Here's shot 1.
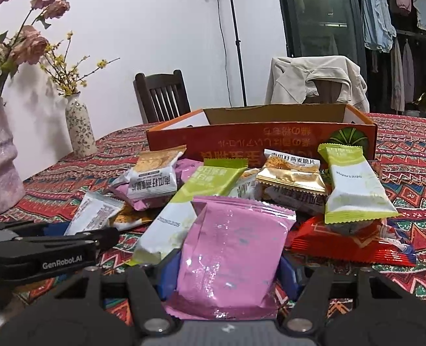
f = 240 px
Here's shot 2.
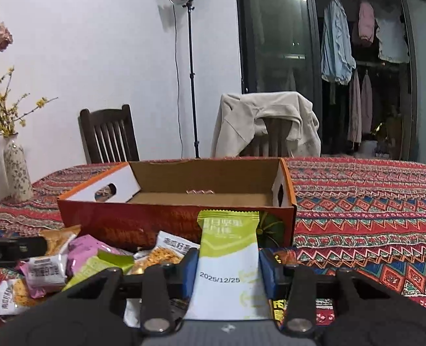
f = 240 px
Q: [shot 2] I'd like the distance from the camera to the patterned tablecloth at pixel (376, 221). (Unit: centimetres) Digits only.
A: 31.5
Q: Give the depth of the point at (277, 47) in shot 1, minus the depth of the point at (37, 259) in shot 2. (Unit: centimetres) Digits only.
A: 158.8
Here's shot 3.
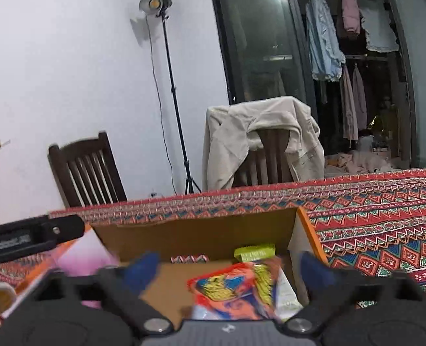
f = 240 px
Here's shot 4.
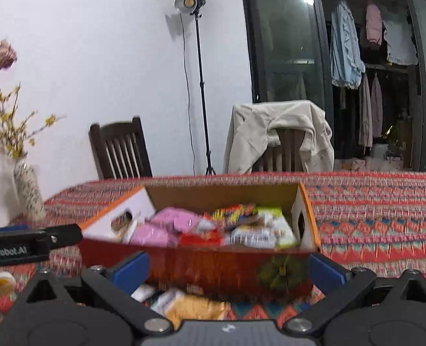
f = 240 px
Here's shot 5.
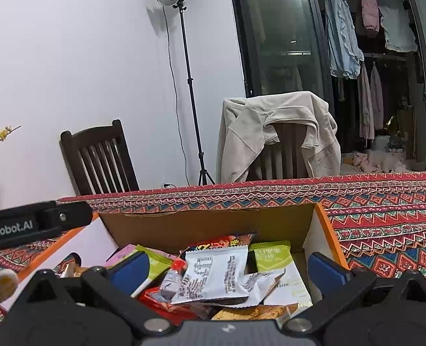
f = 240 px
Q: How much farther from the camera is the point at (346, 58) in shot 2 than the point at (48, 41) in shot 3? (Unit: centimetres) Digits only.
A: 134.7
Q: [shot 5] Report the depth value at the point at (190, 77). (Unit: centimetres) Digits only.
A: 168.6
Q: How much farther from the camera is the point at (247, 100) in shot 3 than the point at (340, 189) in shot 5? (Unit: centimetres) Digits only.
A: 147.5
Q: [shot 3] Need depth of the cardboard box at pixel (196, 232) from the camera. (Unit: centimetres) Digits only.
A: 32.8
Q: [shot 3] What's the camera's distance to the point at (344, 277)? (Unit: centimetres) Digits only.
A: 7.4
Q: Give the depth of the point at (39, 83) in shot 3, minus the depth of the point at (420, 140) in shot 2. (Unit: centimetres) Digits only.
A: -103.3
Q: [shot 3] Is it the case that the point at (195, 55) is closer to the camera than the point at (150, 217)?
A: No
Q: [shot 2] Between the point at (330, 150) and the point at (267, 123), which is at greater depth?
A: point at (330, 150)
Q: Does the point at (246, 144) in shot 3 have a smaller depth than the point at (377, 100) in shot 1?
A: Yes
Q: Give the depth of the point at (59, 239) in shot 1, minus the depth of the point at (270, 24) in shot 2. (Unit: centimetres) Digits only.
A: -171.3
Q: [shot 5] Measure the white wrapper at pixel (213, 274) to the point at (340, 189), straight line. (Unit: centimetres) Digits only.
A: 39.3
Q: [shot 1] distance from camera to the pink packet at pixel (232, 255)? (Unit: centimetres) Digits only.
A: 11.9
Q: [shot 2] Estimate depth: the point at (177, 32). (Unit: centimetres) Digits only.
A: 175.2
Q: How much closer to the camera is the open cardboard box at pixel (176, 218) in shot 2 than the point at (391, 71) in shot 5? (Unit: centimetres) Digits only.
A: 225.3
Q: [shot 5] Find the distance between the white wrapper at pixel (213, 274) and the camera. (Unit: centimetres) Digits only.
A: 19.2
